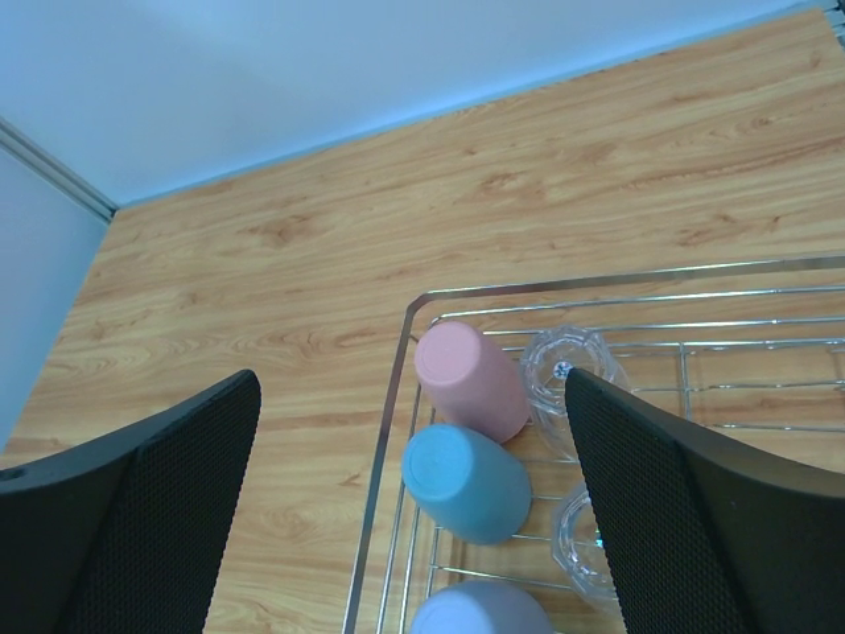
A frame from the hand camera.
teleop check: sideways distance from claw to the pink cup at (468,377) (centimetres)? 3.6 to the right
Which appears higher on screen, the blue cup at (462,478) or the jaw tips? the jaw tips
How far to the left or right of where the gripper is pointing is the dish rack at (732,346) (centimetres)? 26.2 to the right
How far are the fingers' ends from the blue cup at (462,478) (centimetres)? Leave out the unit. 18.9
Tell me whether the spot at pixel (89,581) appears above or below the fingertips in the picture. below
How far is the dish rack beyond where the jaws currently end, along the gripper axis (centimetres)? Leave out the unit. 17.2
